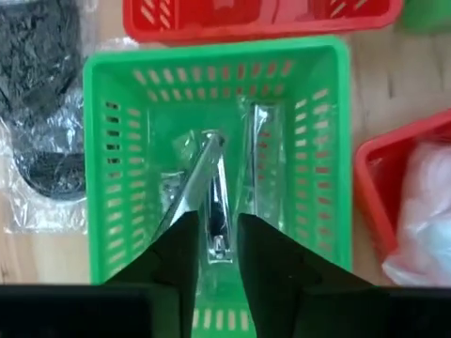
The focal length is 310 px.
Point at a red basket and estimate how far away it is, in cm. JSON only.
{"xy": [166, 22], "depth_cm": 17.0}
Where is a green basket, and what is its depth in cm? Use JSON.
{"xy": [164, 92], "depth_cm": 16.7}
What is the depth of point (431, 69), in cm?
16.9
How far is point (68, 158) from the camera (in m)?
0.19
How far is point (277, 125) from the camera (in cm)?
17.3
